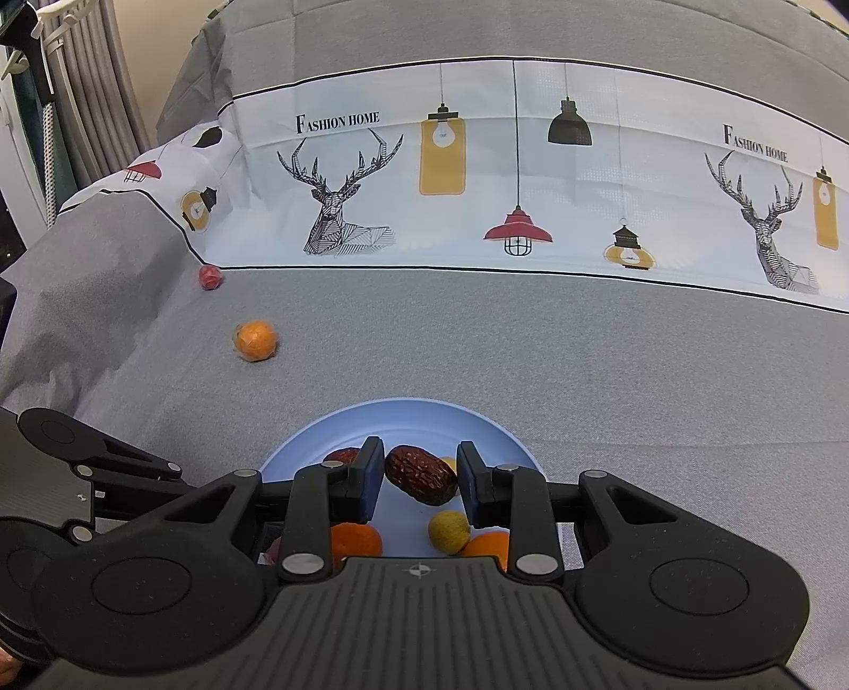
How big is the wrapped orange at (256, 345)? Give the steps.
Actual size: about 3.9 cm
Opposite edges: (252, 321), (260, 361)
Size in pixels = sqrt((260 - 252)^2 + (361 - 321)^2) = 41 px
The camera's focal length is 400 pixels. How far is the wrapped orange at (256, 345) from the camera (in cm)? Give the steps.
Distance from the camera = focal length * actual size / size in pixels = 400 * 3.9 / 41 = 38.0 cm
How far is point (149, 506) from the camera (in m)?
0.132
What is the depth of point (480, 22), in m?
0.384
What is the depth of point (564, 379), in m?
0.311
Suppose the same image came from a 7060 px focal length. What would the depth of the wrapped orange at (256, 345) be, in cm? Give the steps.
Distance from the camera = focal length * actual size / size in pixels = 7060 * 3.9 / 41 = 671.6 cm
